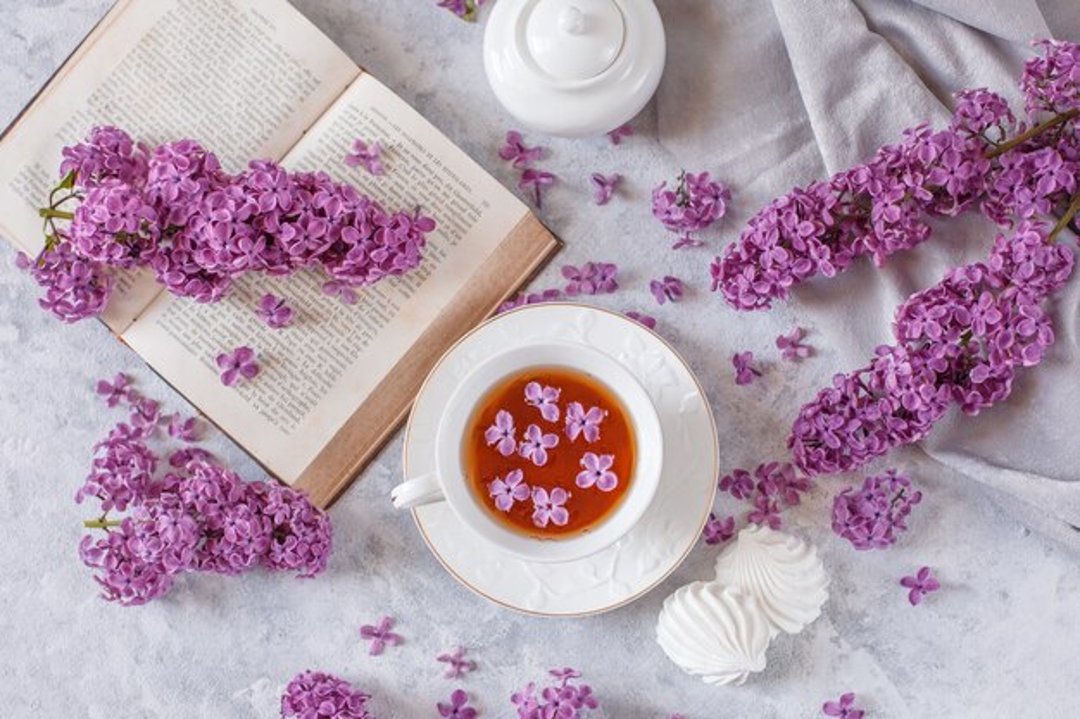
- Okay, and how long is the lilac flower cluster at (204, 225)?
- 17.8 cm
- Verify: width of the saucer rim at (675, 561) > 20 cm? Return a boolean.
- false
- I'm about to grab the white saucer at (659, 518). How wide is it?
- 14.5 cm
- Give me the longest visible dimension of the book page at (328, 325).
- 17.6 cm
